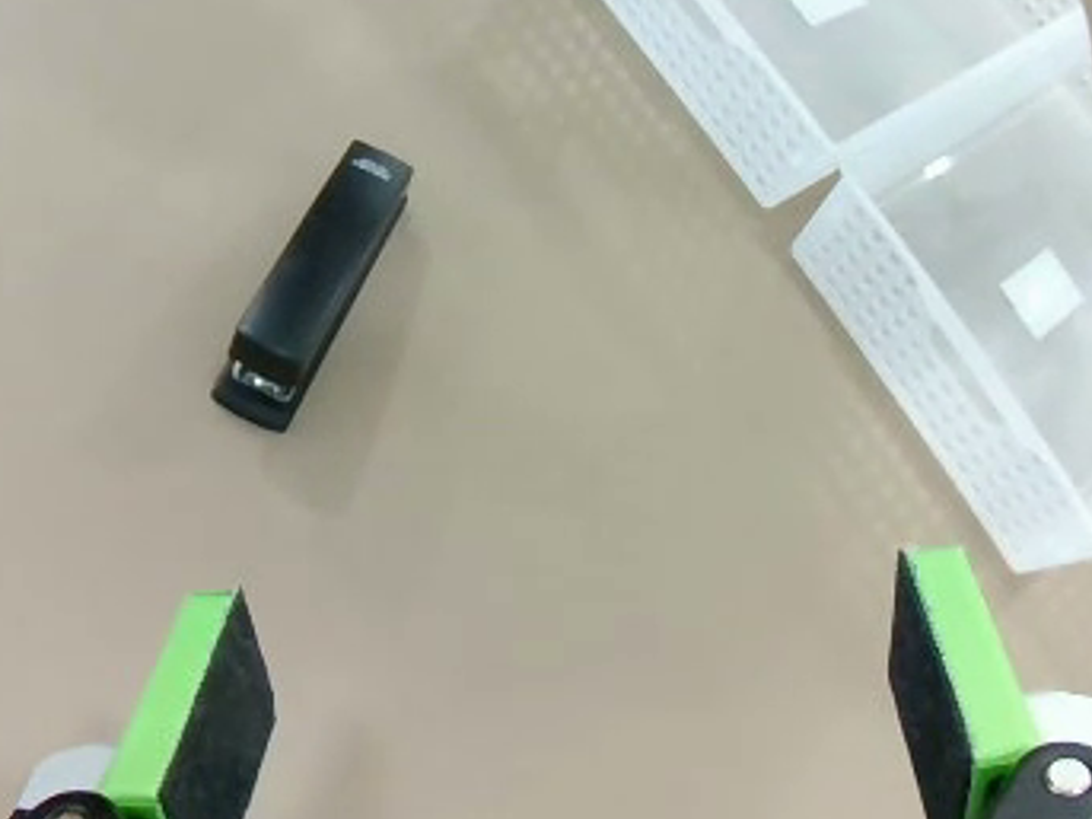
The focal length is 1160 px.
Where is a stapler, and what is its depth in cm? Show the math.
Pixel: (319, 285)
Opposite edges: (241, 419), (381, 151)
Apparent size = √((381 - 241)² + (419 - 151)²) = 302 px
True size ≈ 12.0 cm
Distance from the camera = focal length × true size / apparent size = 1160 × 12.0 / 302 = 46.1 cm
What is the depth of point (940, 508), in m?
0.501
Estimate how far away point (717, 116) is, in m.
0.543
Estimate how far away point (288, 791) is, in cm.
38.7
